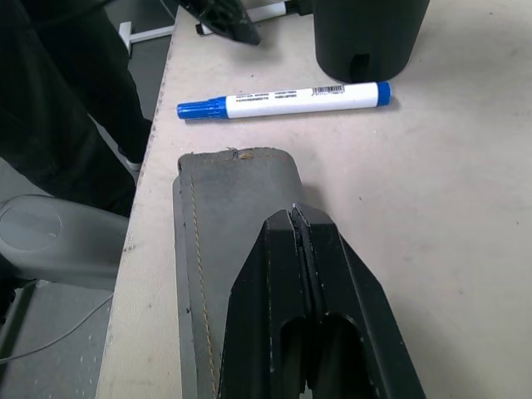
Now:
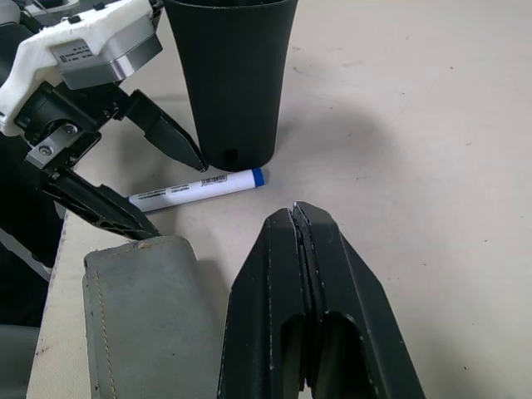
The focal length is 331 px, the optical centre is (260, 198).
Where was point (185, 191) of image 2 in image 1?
[292, 99]
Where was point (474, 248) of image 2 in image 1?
out of view
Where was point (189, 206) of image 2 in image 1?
[294, 118]
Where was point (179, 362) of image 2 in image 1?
hidden
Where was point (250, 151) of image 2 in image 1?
[379, 59]
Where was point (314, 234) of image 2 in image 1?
on the gripper
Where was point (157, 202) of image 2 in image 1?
[257, 108]
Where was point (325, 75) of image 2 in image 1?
out of view
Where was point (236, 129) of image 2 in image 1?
[370, 24]
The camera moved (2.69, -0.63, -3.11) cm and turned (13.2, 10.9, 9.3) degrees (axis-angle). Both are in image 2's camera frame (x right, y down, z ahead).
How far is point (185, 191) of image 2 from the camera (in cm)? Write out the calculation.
In image 1: (292, 99)
Lens distortion: small
Corrected for the turn = (292, 99) rotated by (-13.2, -10.9, -9.3) degrees = (219, 179)
Shift in x = 219 - 185 = 34 px
Pixels from centre = 219 - 260 = -41 px
Depth = (focal length * move right - pixels from centre * move ahead) / shift = (331 * 2.69 - (-41) * (-3.11)) / 34 = (890.39 - 127.51) / 34 = 762.88 / 34 = 22.4 cm
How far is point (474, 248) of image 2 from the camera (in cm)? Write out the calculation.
In image 1: out of view, so can't triangulate
Depth ≈ 18.7 cm
